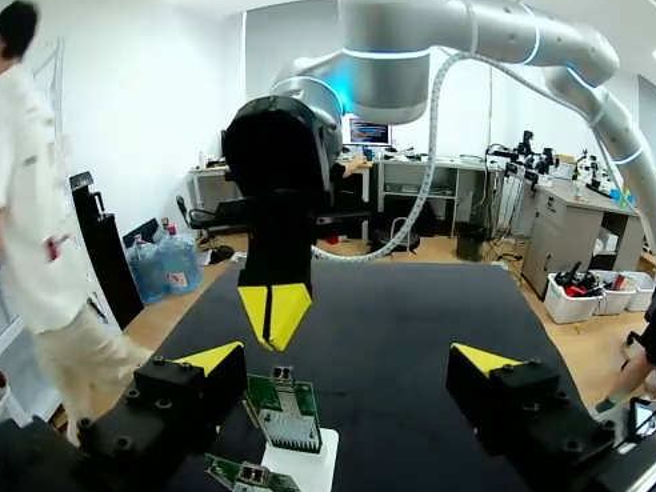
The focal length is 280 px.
Q: Judging from the image, how far is the silver metal network port at (280, 379) from the point at (227, 256)?
(A) 1.49 metres (B) 2.36 metres (C) 0.60 metres (D) 0.94 metres
A: (B) 2.36 metres
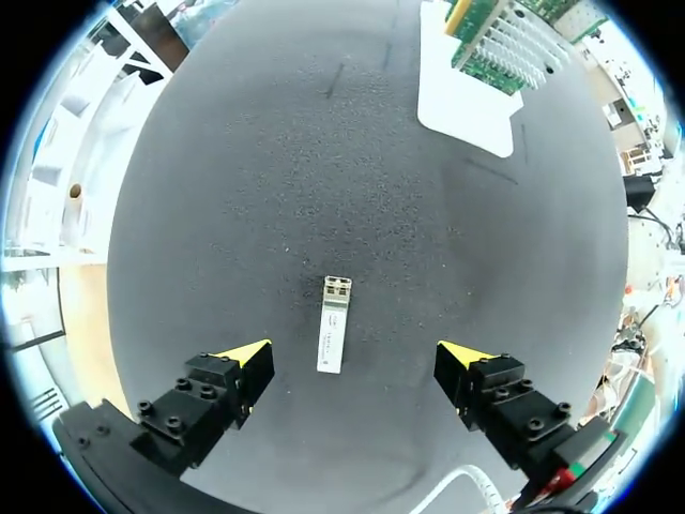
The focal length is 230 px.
Q: Judging from the image, how far is the point at (397, 320) from the point at (305, 229)?
(A) 0.08 metres (B) 0.16 metres
A: (A) 0.08 metres
